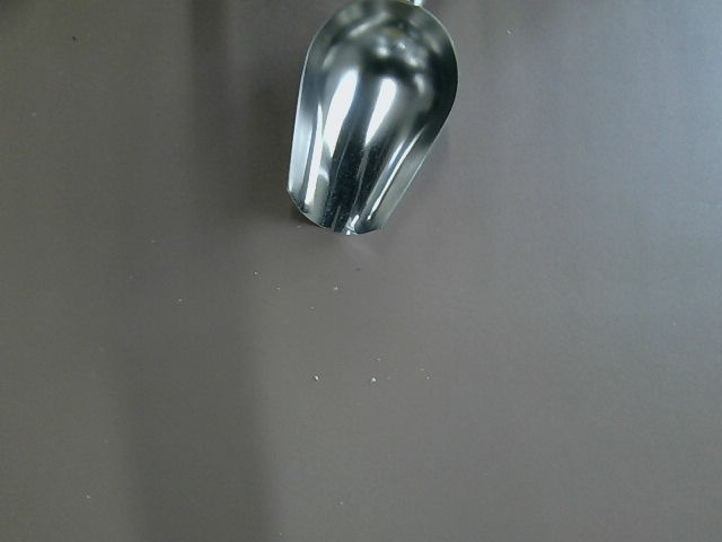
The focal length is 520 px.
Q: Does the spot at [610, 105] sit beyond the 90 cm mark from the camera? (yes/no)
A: No
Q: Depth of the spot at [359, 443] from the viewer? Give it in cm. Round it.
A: About 36 cm
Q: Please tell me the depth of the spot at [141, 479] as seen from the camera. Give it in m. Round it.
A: About 0.35 m
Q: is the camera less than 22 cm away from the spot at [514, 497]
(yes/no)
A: No
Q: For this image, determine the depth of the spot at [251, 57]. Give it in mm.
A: About 360 mm
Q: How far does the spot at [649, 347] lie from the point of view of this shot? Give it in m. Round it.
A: About 0.38 m
